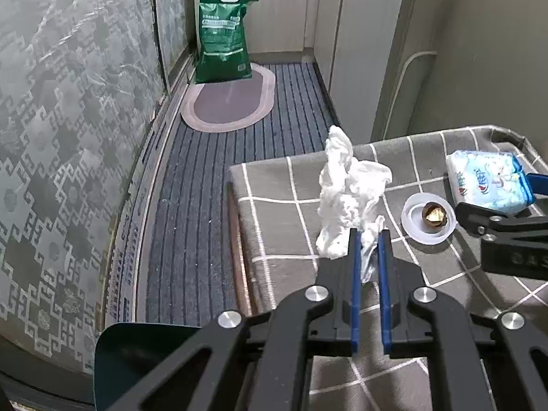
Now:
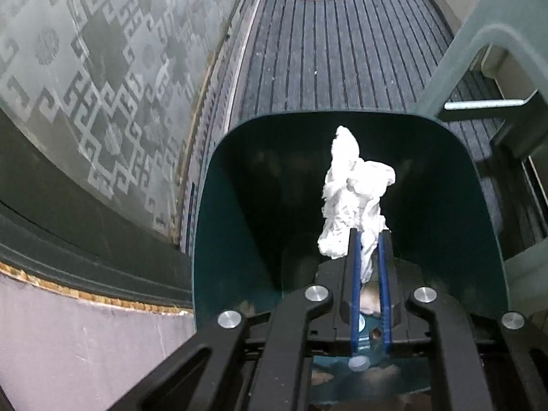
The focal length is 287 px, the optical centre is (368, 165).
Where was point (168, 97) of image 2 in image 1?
[77, 275]
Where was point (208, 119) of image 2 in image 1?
[118, 279]
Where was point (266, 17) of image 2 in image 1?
[174, 155]
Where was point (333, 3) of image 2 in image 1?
[234, 135]
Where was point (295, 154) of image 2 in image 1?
[152, 342]
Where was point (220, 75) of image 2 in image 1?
[124, 234]
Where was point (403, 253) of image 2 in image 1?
hidden
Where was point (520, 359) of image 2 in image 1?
on the gripper
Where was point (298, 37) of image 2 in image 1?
[198, 180]
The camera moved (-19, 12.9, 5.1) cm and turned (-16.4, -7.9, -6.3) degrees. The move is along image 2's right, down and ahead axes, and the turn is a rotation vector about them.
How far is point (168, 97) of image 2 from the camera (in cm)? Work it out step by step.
Match in image 1: (77, 275)
Lens distortion: too large to triangulate
Depth by eye ~ 29.5 cm
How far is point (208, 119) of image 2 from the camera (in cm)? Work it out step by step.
Match in image 1: (118, 279)
Lens distortion: too large to triangulate
Depth by eye ~ 42.8 cm
